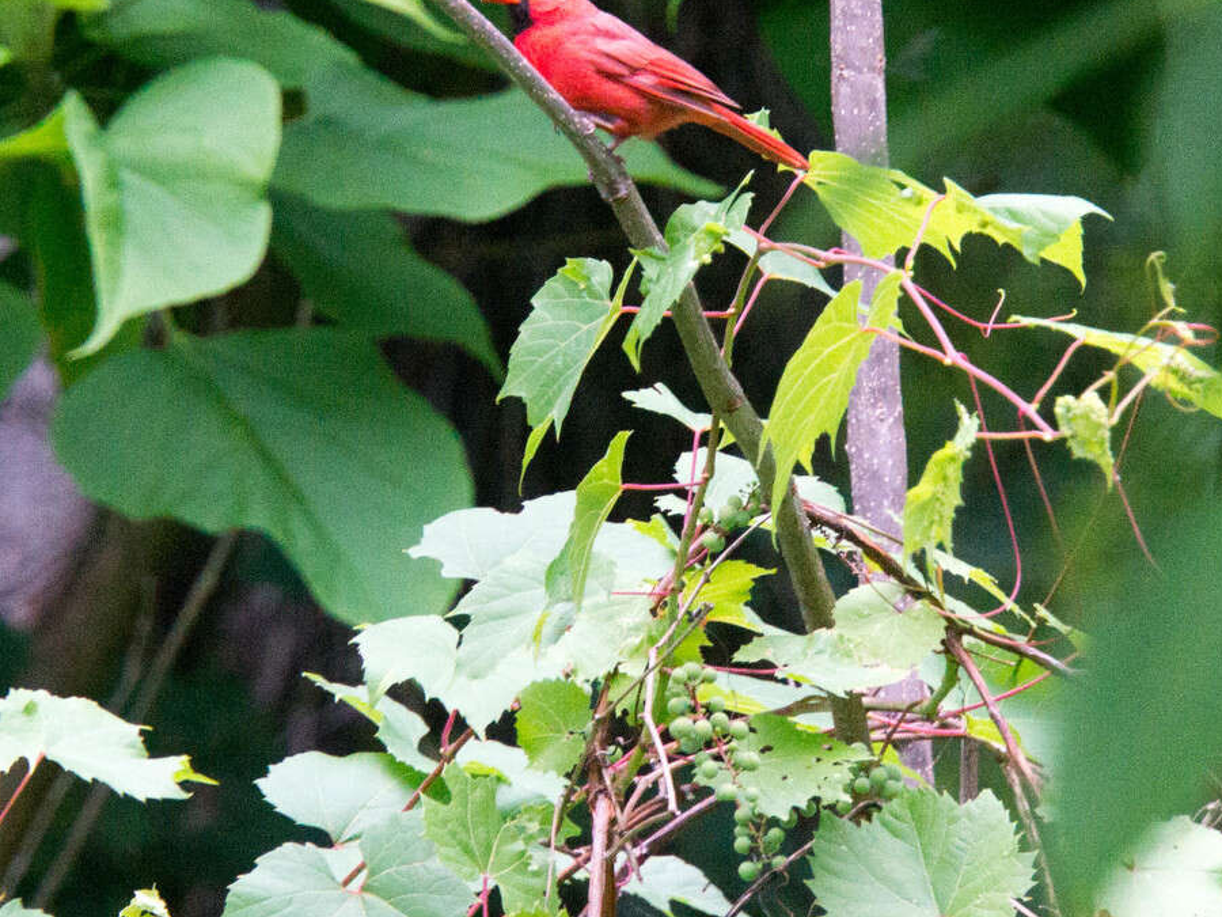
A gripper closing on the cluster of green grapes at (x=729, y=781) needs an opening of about 8.3 centimetres.
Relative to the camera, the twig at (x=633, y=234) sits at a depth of 181.3 centimetres.
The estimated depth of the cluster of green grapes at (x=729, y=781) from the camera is 174.2 centimetres.
